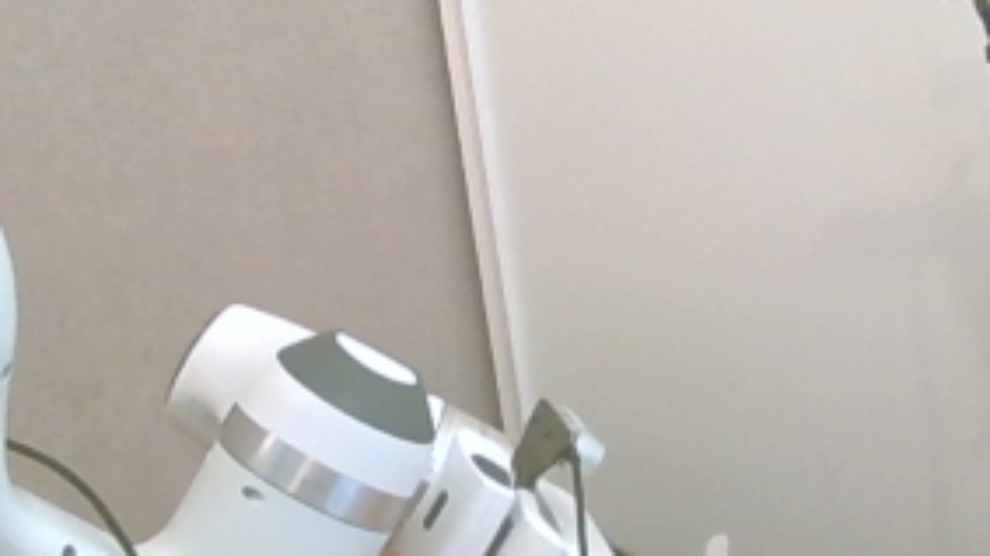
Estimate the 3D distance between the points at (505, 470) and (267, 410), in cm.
14.6
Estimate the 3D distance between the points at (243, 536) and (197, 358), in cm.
12.0
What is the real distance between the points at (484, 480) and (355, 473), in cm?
8.8
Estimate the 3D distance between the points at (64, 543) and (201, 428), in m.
0.14
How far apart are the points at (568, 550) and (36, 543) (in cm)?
25.1
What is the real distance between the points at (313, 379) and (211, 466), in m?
0.07
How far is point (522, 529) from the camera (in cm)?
69.9
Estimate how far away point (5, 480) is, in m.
0.56
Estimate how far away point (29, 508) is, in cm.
57.8
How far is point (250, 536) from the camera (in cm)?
63.2
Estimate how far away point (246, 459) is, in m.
0.64
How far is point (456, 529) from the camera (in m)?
0.70
